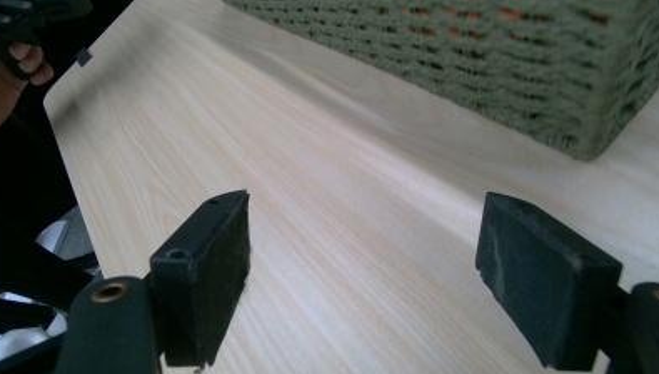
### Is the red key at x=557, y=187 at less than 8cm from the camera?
Not in this picture.

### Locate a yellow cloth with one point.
No yellow cloth in view.

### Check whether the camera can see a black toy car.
No.

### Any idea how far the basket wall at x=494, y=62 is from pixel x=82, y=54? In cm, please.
58.3cm.

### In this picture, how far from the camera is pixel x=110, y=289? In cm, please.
6.6cm.

